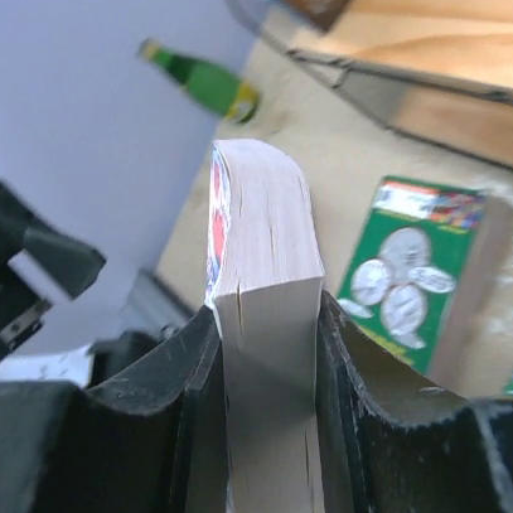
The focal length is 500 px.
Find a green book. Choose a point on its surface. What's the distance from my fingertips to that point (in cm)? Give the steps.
Where the fingertips would meet: at (275, 291), depth ≈ 14.9 cm
Green book: at (430, 233), depth ≈ 43.5 cm
Forward = object depth - fingertip depth = 43.5 - 14.9 = 28.6 cm
Right of the fingertips ≈ 13.3 cm
Down from the fingertips ≈ -1.6 cm
Distance = √(forward² + right² + down²) = √(28.6² + 13.3² + (-1.6)²) = 31.6 cm
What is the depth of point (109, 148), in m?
0.786
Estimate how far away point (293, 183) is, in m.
0.161
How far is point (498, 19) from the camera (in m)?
0.275
